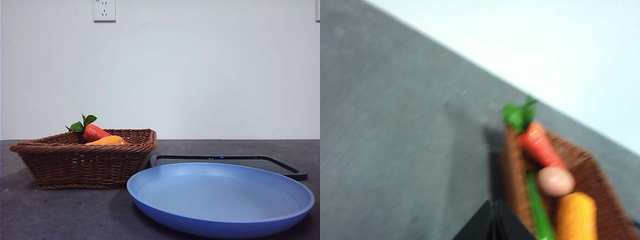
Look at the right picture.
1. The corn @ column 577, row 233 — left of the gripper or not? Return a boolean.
false
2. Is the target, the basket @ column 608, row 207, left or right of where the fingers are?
Pretty sure it's right.
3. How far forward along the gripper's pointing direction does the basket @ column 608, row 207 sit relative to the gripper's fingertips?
Approximately 0.244 m.
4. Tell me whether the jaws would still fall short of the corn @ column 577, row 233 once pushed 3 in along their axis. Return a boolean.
true
